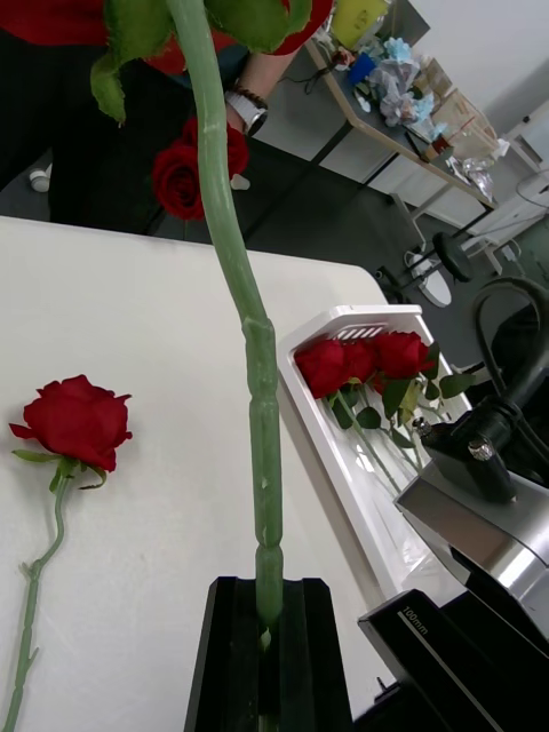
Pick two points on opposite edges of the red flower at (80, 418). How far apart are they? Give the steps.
Real size ≈ 7.8 cm
Edge pixels: (36, 400), (126, 438)
Size in the image = √((126 − 36)² + (438 − 400)²) = 98 px
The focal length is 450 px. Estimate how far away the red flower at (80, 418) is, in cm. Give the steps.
Distance = focal length × real size ÷ size in the image = 450 × 7.8 ÷ 98 = 35.8 cm
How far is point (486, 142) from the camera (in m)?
2.447
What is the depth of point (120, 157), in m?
0.638
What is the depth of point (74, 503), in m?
0.373
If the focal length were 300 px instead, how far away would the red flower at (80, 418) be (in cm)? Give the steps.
Distance = focal length × real size ÷ size in the image = 300 × 7.8 ÷ 98 = 23.9 cm
